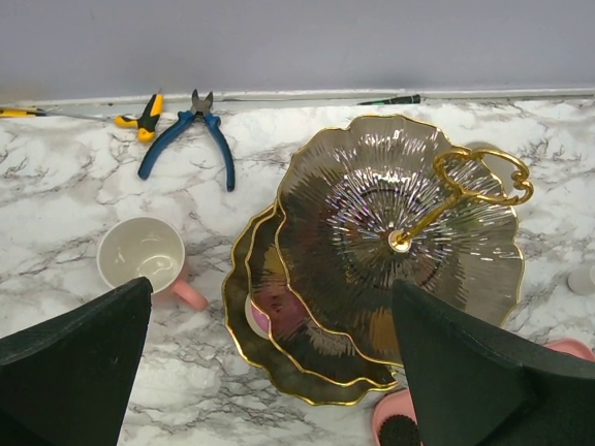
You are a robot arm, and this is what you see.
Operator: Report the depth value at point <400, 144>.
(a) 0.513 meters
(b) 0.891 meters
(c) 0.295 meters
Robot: (c) 0.295 meters
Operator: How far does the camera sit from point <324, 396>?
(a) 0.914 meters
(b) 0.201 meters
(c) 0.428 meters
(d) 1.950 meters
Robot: (c) 0.428 meters
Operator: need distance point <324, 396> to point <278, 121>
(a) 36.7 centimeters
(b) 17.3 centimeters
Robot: (a) 36.7 centimeters
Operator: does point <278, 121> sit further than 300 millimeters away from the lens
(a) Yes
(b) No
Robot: (a) Yes
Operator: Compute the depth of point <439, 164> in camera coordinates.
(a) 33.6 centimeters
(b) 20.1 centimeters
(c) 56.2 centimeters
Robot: (b) 20.1 centimeters
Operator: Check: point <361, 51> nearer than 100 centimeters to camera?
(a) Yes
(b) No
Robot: (a) Yes
